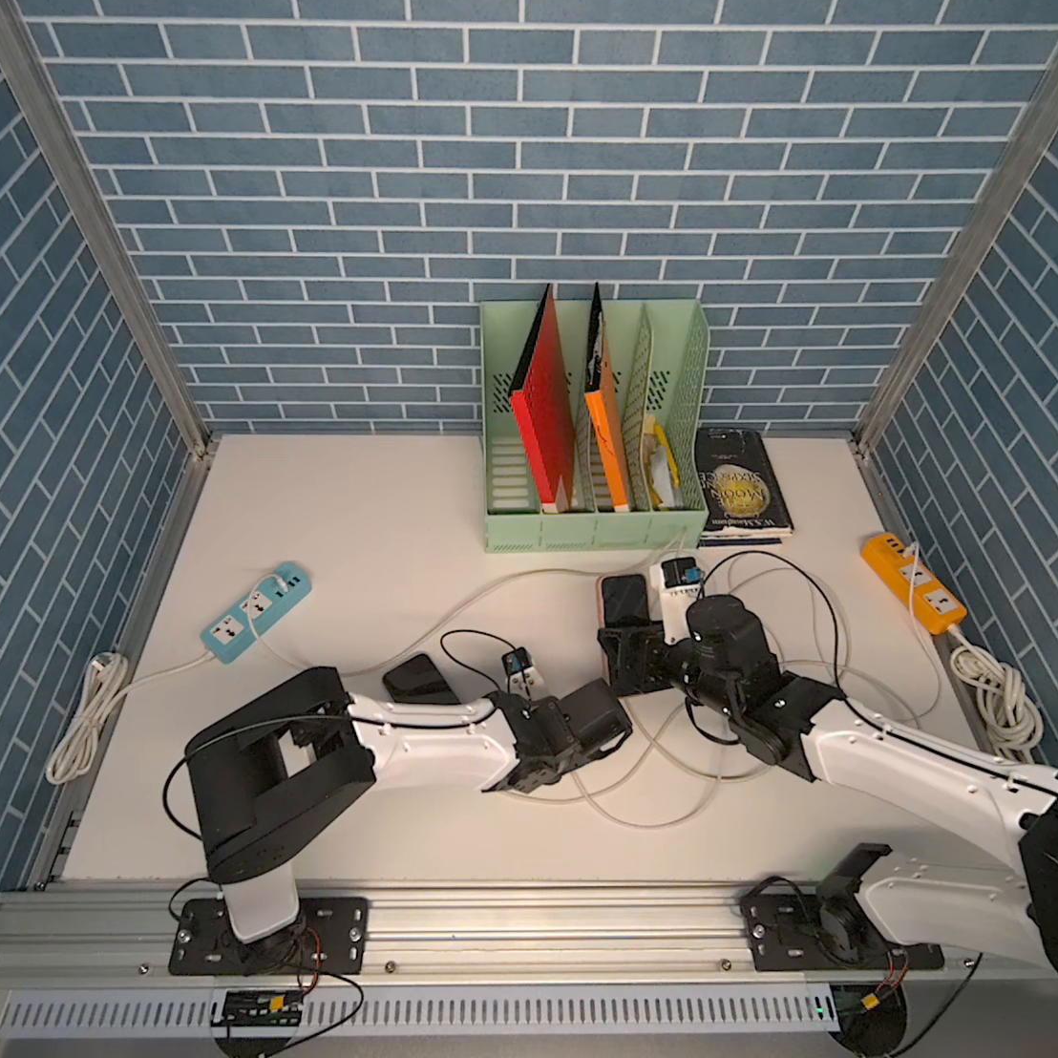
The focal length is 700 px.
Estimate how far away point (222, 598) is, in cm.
102.6
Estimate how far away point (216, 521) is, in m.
1.13
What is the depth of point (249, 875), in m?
0.47
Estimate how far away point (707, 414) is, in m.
1.24
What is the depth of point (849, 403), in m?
1.23
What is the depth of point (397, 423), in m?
1.26
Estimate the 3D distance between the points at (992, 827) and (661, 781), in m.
0.44
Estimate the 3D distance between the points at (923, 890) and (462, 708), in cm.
41.0
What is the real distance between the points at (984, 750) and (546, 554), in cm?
62.8
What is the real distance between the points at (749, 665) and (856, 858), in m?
0.25
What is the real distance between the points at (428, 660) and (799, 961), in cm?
53.8
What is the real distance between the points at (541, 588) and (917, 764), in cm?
59.2
